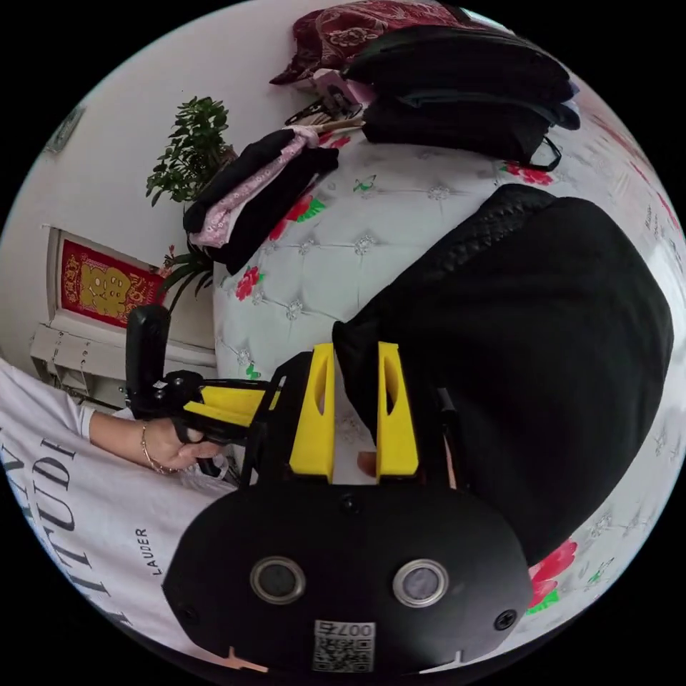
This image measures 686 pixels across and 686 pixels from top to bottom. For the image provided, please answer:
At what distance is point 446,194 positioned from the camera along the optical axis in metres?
0.200

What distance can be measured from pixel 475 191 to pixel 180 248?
1311 millimetres

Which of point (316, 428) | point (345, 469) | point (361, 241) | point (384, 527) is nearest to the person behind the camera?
point (384, 527)

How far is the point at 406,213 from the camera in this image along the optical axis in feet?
0.739

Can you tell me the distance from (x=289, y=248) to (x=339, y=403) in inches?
11.32

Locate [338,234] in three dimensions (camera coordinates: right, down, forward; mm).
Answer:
(-9, -177, 277)

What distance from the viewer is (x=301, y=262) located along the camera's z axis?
0.999 ft

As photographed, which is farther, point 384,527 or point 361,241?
point 361,241

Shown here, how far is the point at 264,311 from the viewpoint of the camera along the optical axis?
32.9 centimetres

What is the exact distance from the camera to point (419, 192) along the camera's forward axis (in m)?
0.220

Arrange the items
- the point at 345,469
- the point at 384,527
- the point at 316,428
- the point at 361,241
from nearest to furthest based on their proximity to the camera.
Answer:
the point at 384,527, the point at 316,428, the point at 345,469, the point at 361,241

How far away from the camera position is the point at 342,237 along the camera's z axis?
271mm

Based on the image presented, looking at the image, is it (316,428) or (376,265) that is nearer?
(316,428)

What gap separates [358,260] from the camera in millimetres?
247

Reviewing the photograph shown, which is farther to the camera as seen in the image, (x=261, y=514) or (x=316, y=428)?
(x=316, y=428)

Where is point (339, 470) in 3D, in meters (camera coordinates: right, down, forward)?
(-0.005, 0.133, 0.199)

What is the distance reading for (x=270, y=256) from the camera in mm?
361

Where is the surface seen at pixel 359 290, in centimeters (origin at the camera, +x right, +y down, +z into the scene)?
(1.8, -7.2, 23.6)

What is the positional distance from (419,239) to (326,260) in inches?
5.29

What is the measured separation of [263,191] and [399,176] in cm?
26.3

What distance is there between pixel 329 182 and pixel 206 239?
0.269 m

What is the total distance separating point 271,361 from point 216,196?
314 millimetres

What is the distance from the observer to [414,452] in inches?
2.41
